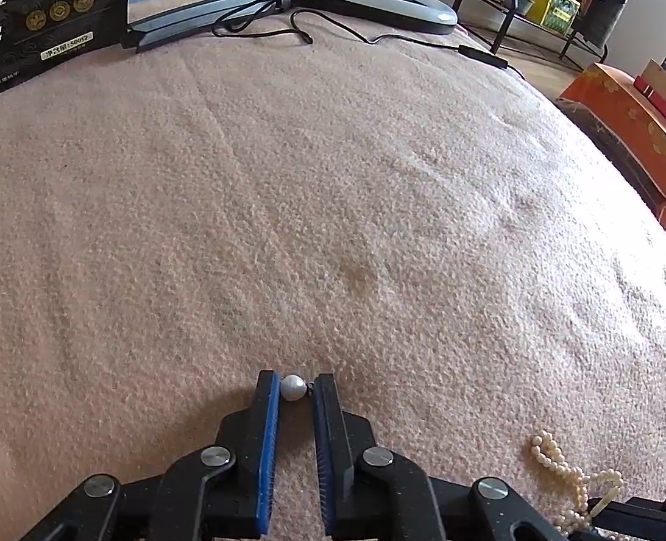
[INFO] farther from camera (the point at 578,197 vs the pink blanket at pixel 230,208): the point at 578,197
[INFO] measured depth of the point at 298,363: 12.8 centimeters
[INFO] line length the point at 77,404 to the pink blanket at pixel 230,208: 10.3 centimeters
[INFO] distance from camera to the point at 497,147: 25.1 centimeters
[INFO] depth of the point at 249,205: 16.3 centimeters
